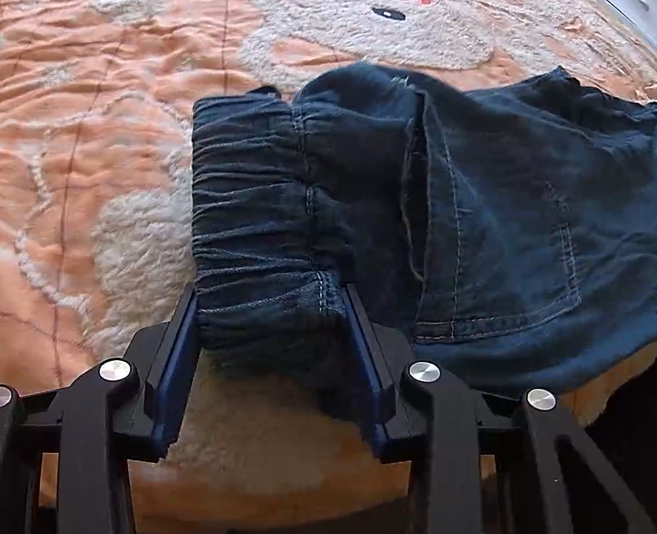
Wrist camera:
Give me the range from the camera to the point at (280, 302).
0.11 metres
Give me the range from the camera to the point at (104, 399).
0.06 metres
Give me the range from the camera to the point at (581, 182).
0.20 metres
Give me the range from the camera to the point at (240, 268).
0.11 metres
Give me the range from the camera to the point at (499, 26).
0.35 metres
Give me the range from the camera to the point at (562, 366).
0.15 metres
